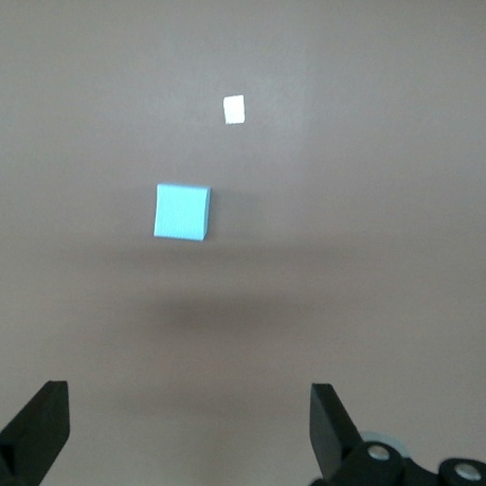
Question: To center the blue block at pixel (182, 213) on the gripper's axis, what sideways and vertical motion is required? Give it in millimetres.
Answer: 31 mm left, 61 mm up

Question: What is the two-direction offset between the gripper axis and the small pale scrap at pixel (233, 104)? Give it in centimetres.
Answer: 3.0 cm right, 19.7 cm up

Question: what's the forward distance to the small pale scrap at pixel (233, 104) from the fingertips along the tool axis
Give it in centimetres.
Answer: 37.3 cm

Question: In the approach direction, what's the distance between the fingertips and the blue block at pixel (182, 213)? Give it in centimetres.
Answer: 32.8 cm

